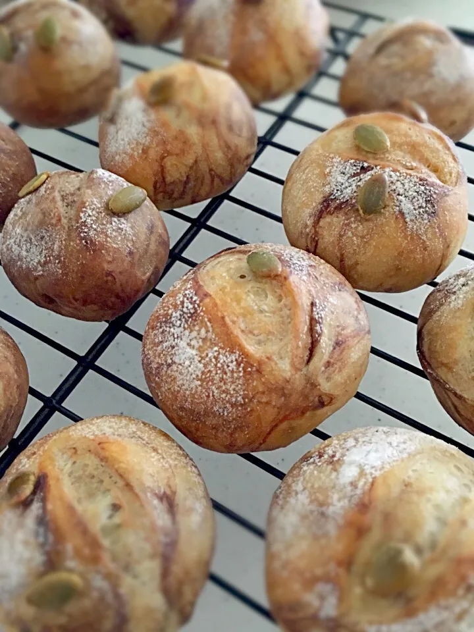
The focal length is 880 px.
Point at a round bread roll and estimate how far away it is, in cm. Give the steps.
Position in the image: (255, 348)
Endpoints: (152, 394), (361, 303)
Span in pixels = √((361 - 152)² + (394 - 303)²) = 228 px
Actual span ≈ 6.0 cm
Distance = focal length × actual span / span in pixels = 880 × 6.0 / 228 = 23.2 cm
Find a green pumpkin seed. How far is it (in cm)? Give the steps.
Position in the image: (54, 590)
Endpoints: (26, 600), (82, 580)
Span in pixels = √((82 - 26)² + (600 - 580)²) = 59 px
Actual span ≈ 1.3 cm
Distance = focal length × actual span / span in pixels = 880 × 1.3 / 59 = 19.4 cm
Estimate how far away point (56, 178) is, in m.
0.262
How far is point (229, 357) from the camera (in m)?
0.226
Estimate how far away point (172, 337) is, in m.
0.236
